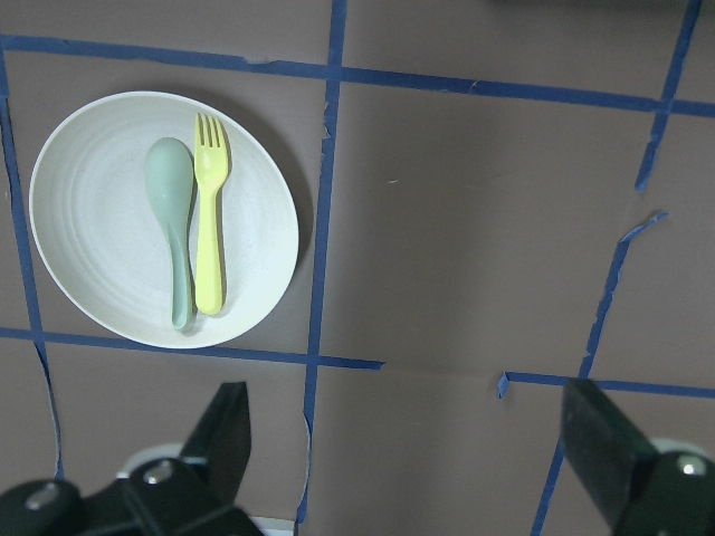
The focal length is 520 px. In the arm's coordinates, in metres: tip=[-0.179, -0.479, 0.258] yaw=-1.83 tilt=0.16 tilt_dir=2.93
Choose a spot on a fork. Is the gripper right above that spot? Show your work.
Fork: pixel (209, 142)
Going straight down, the gripper lands at: (385, 197)
Error right in the image: about -0.126 m
Error up in the image: about 0.046 m
Image right, in the arm's axes = (cos(yaw), sin(yaw)) = (cos(-1.83), sin(-1.83)) = (-0.256, -0.967)
Image up, in the arm's axes = (-sin(yaw), cos(yaw)) = (0.967, -0.256)
Move = error right * image right + error up * image up = -0.126 * (-0.256, -0.967) + 0.046 * (0.967, -0.256) = (0.077, 0.110) m
New position = tip + move = (-0.179, -0.479) + (0.077, 0.110) = (-0.102, -0.369) m
Length of the move = sqrt(0.077^2 + 0.110^2) = 0.134 m
Lined up (within 0.02 m)? 0.134 >= 0.02, so no
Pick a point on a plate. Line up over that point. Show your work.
Plate: pixel (103, 248)
Going straight down, the gripper lands at: (385, 197)
Error right in the image: about -0.224 m
Error up in the image: about -0.037 m
Image right, in the arm's axes = (cos(yaw), sin(yaw)) = (cos(-1.83), sin(-1.83)) = (-0.256, -0.967)
Image up, in the arm's axes = (-sin(yaw), cos(yaw)) = (0.967, -0.256)
Move = error right * image right + error up * image up = -0.224 * (-0.256, -0.967) + (-0.037) * (0.967, -0.256) = (0.022, 0.226) m
New position = tip + move = (-0.179, -0.479) + (0.022, 0.226) = (-0.157, -0.253) m
Length of the move = sqrt(0.022^2 + 0.226^2) = 0.227 m
Lined up before the move (within 0.02 m)? 0.227 >= 0.02, so no
